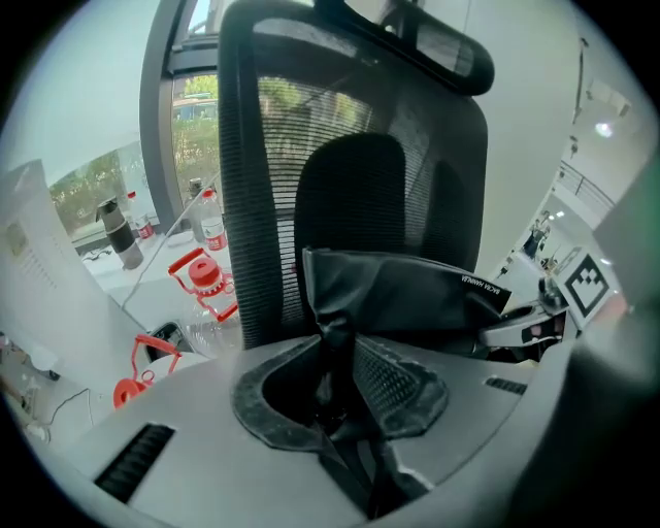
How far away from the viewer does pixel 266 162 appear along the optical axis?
0.101 metres

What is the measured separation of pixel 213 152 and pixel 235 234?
2.231ft

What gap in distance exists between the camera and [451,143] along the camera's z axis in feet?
0.584

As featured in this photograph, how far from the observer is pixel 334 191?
129mm

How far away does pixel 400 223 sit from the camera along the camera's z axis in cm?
16.8

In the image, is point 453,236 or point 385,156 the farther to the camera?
point 453,236

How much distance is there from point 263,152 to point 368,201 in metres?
0.103

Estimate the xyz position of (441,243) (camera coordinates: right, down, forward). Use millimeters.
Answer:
(170, -30, 212)

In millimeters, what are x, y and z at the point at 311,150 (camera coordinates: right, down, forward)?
(-17, -95, 113)

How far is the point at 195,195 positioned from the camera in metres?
0.387

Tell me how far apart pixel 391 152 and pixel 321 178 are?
9.0 cm

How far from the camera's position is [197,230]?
44.3cm

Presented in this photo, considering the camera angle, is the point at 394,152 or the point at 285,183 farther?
the point at 394,152

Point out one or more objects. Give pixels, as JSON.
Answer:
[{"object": "bag", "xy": [414, 295]}]

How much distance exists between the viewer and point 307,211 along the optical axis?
124 mm

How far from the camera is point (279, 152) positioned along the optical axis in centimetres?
10.4

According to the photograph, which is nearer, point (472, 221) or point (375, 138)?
point (375, 138)

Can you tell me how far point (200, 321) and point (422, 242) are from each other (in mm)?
412
